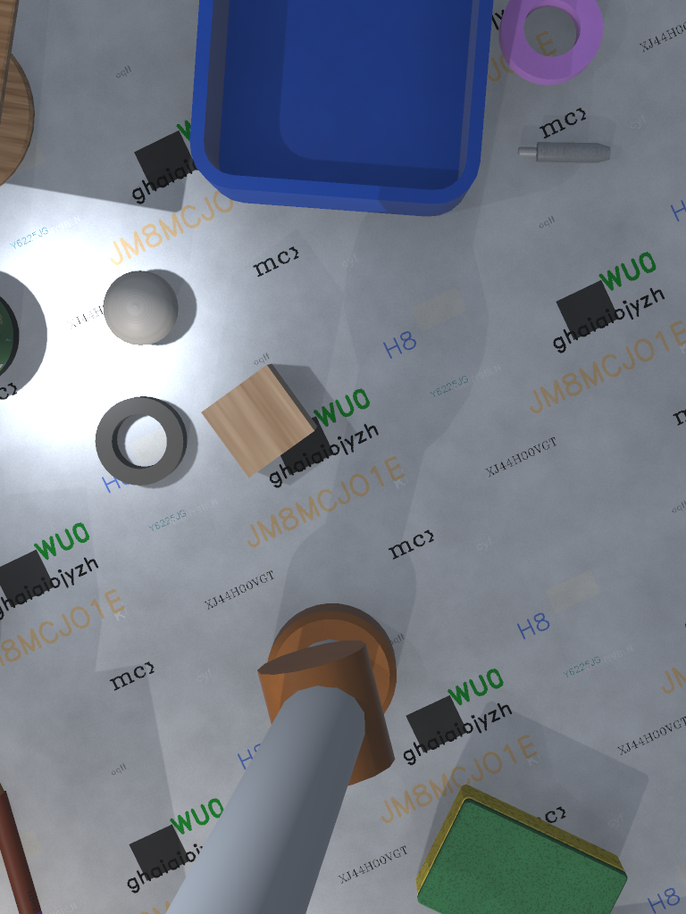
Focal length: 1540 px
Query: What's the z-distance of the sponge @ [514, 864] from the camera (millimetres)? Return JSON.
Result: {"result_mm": 893}
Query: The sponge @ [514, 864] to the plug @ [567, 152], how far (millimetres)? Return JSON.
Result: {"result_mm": 412}
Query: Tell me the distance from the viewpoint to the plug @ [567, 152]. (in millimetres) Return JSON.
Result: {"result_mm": 885}
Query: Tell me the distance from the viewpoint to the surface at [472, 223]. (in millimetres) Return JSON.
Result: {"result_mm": 900}
